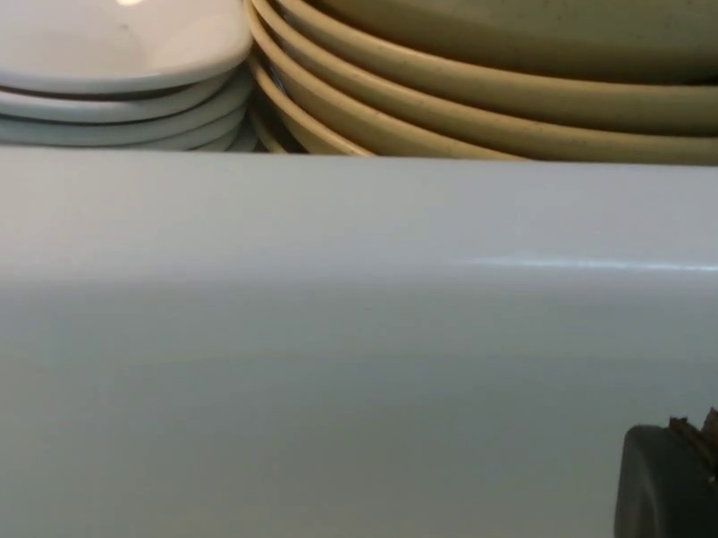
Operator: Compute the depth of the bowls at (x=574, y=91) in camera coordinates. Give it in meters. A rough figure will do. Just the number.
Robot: 0.19
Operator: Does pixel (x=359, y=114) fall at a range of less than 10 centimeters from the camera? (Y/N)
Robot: N
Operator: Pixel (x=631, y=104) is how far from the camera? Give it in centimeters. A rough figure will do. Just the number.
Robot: 19
